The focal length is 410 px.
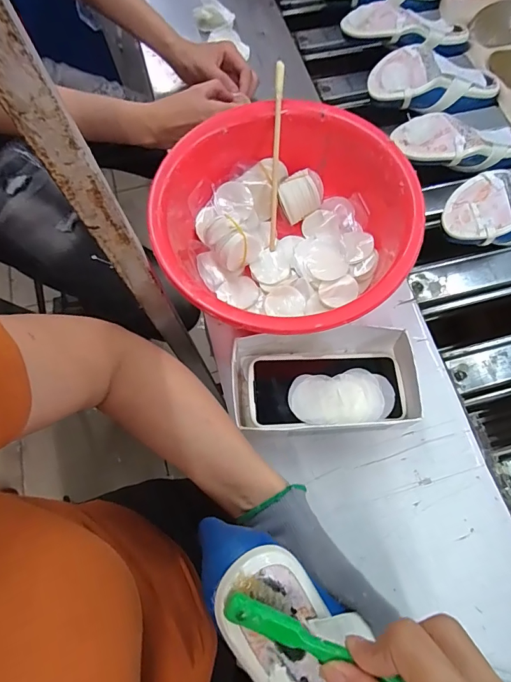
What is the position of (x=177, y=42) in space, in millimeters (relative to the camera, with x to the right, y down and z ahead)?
(-106, -416, 609)

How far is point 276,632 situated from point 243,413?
0.26 metres

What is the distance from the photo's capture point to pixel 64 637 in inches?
8.16

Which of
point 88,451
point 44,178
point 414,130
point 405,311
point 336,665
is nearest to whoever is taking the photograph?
point 336,665

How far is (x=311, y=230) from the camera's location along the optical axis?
53.7 centimetres

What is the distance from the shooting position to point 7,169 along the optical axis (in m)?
0.64

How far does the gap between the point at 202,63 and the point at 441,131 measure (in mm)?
349

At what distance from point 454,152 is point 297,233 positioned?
25.1 centimetres

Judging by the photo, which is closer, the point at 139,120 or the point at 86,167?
the point at 86,167

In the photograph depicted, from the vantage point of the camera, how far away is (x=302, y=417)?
42.1 centimetres

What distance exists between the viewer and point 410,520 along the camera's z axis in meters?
0.41

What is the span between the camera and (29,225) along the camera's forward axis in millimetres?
621

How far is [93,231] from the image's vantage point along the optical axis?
361 mm

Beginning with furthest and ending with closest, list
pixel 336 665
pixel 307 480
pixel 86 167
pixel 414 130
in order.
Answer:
pixel 414 130 → pixel 307 480 → pixel 86 167 → pixel 336 665

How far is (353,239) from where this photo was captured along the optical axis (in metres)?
0.52

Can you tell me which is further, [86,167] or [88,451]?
[88,451]

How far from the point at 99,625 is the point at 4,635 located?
0.05 meters

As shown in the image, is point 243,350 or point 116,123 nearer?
point 243,350

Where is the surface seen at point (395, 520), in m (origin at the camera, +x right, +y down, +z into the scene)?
(0.146, 0.185, 0.406)

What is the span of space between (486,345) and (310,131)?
0.35m

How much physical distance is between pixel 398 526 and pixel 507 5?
3.082ft

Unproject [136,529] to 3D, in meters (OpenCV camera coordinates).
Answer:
(-0.113, 0.182, 0.398)

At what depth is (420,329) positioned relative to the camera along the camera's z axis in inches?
19.13
